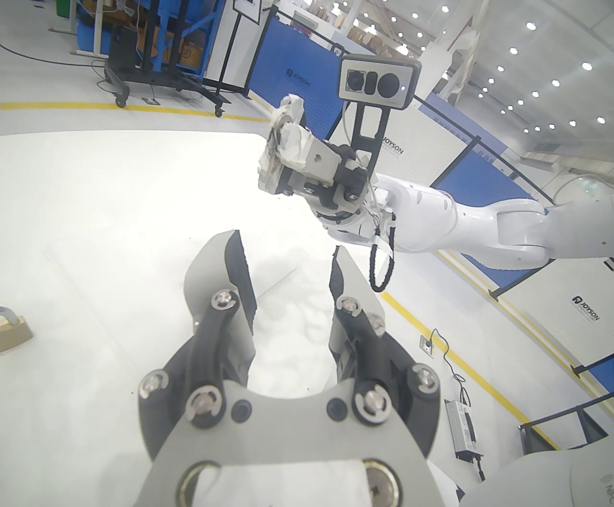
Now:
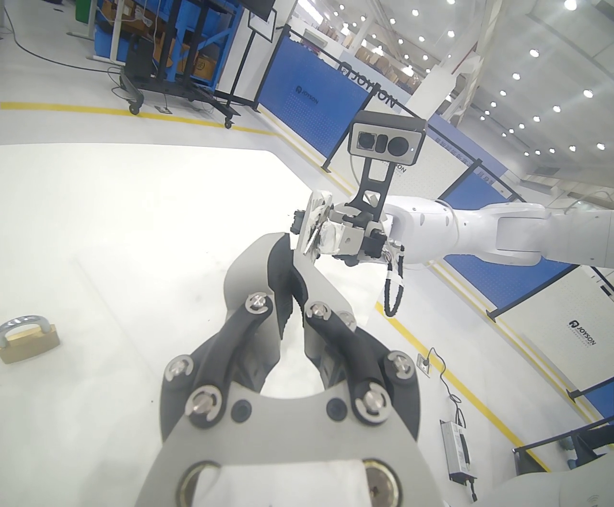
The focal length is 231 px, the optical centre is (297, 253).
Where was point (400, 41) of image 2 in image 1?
[393, 19]
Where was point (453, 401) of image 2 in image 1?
[457, 381]
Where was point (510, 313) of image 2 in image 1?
[512, 291]
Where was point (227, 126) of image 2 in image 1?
[217, 114]
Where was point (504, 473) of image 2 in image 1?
[510, 449]
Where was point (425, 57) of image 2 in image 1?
[419, 35]
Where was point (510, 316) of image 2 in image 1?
[513, 295]
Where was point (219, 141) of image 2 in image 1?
[209, 130]
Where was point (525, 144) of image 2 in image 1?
[524, 120]
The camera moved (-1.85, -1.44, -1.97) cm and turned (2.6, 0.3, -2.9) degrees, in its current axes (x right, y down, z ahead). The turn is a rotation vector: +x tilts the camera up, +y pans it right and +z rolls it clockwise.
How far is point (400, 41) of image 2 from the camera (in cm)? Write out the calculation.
In image 1: (393, 19)
Lens distortion: too large to triangulate
Depth by eye ≈ 518.5 cm
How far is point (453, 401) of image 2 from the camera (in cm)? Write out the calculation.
In image 1: (457, 381)
Lens distortion: too large to triangulate
Depth by eye ≈ 144.4 cm
